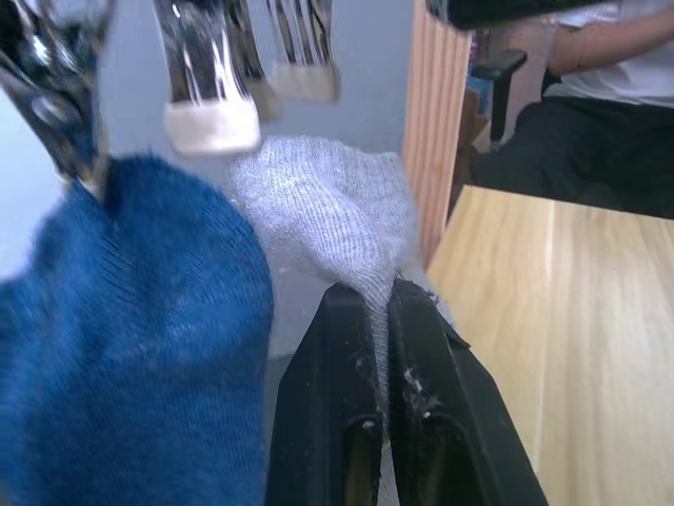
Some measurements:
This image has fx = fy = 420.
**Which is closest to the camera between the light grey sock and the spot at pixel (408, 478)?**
The spot at pixel (408, 478).

